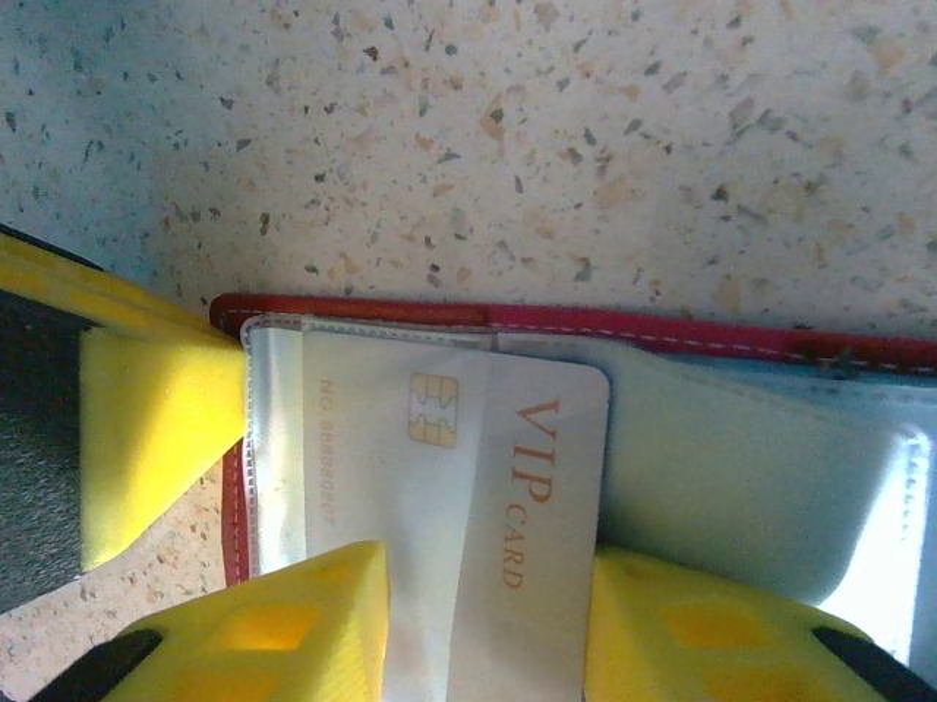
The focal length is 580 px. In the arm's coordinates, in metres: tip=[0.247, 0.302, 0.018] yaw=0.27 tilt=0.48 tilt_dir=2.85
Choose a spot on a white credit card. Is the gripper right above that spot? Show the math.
White credit card: at (454, 454)
Going straight down, the gripper lands at: (479, 569)
Offset right in the image ≈ -0.004 m
Offset up in the image ≈ 0.019 m
Image right, in the arm's axes = (cos(yaw), sin(yaw)) = (cos(0.27), sin(0.27)) = (0.964, 0.267)
Image up, in the arm's axes = (-sin(yaw), cos(yaw)) = (-0.267, 0.964)
Move = offset right · image right + offset up · image up = -0.004 · (0.964, 0.267) + 0.019 · (-0.267, 0.964) = (-0.009, 0.017) m
Target = tip + move = (0.247, 0.302) + (-0.009, 0.017) = (0.238, 0.319) m
Distance to move = √((-0.009)² + 0.017²) = 0.019 m
Lined up (within 0.02 m)? 0.019 < 0.02, so yes
